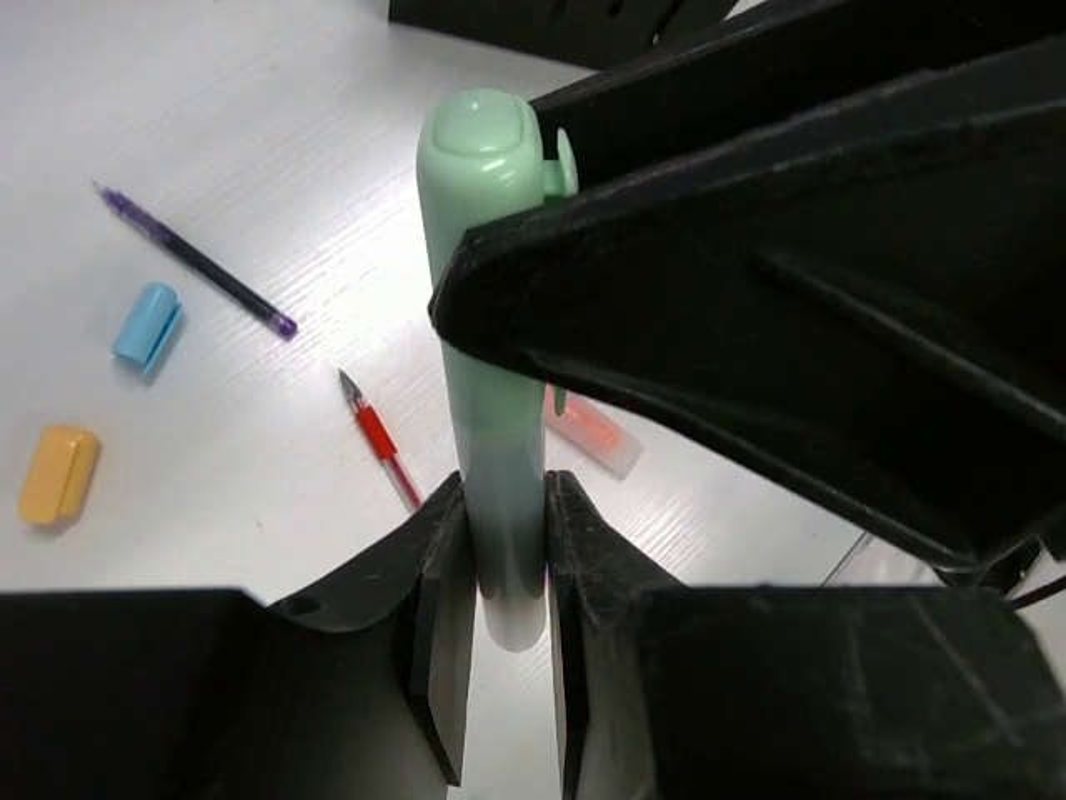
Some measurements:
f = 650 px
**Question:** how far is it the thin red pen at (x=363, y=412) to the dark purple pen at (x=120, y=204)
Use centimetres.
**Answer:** ~16.0 cm

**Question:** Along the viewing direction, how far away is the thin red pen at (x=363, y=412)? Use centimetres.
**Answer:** 34.6 cm, roughly.

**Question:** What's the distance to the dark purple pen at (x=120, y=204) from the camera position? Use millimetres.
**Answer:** Roughly 326 mm.

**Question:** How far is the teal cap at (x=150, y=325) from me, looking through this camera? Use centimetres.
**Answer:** It's 31.3 cm away.

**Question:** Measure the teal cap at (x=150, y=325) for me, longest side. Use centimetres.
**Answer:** That's around 4.1 cm.

